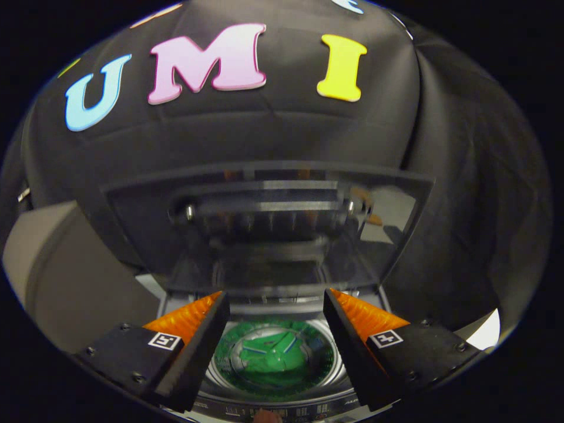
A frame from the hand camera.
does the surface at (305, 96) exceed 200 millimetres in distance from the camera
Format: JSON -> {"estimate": true}
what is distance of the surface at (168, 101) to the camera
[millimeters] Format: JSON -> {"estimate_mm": 391}
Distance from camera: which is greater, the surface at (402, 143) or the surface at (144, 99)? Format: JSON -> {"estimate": "surface at (402, 143)"}
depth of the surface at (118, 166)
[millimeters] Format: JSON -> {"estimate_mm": 459}
